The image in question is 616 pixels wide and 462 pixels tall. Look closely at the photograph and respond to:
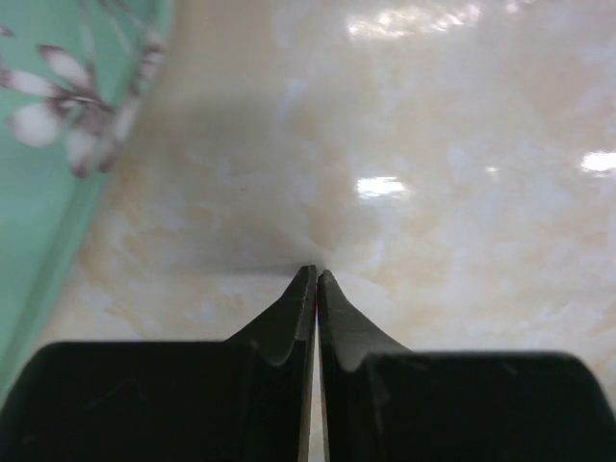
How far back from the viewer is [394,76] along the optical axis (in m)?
0.114

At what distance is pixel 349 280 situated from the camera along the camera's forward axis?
15.5 centimetres

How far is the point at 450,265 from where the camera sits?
0.501 feet

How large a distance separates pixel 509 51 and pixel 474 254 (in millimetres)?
74

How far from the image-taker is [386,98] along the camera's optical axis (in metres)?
0.117

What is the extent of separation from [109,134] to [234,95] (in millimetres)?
40

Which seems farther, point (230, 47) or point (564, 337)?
point (564, 337)

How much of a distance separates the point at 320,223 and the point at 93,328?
4.35 inches

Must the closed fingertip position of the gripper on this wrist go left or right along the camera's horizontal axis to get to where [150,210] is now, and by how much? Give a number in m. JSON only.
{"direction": "left", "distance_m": 0.059}

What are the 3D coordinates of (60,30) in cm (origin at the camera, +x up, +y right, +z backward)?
(5.4, -6.8, -10.0)

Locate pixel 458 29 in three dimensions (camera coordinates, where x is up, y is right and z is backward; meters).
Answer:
(0.058, 0.042, -0.108)

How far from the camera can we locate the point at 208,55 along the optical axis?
0.108 m

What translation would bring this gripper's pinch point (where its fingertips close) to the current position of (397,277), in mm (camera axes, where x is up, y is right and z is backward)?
(0, 34, -5)

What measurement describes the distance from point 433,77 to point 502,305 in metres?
0.106

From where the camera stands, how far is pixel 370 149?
0.412 feet

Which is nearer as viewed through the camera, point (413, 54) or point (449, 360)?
point (449, 360)

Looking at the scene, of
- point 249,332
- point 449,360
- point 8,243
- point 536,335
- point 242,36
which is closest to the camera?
point 449,360

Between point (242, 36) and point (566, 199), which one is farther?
point (566, 199)

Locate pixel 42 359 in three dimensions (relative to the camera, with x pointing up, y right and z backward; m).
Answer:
(-0.012, -0.024, -0.034)

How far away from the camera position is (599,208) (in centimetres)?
14.2

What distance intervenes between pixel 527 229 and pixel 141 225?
14.7 cm

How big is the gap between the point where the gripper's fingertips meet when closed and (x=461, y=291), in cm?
6.4

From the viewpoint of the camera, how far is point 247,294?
0.511 feet

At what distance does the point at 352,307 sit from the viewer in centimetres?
10.1

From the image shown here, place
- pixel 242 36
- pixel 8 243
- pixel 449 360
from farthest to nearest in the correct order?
pixel 8 243 > pixel 242 36 > pixel 449 360

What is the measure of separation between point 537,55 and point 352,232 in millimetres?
81

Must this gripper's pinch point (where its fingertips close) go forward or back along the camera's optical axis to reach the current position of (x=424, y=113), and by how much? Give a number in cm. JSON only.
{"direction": "back", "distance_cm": 2.9}
